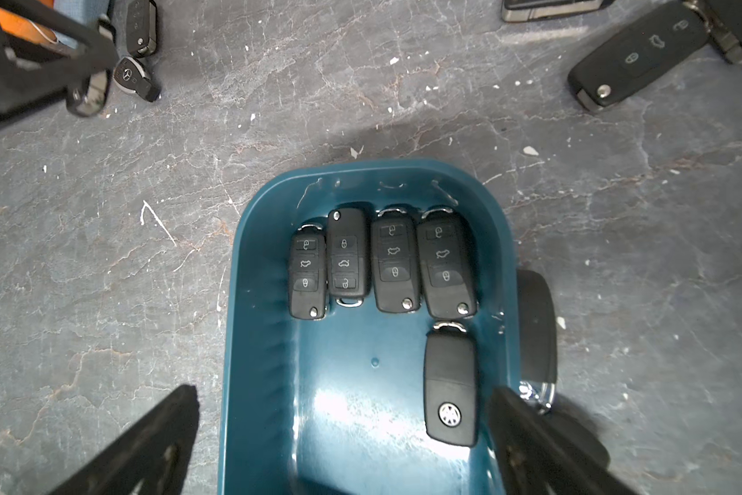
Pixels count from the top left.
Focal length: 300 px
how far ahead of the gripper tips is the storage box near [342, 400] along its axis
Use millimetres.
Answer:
86 millimetres
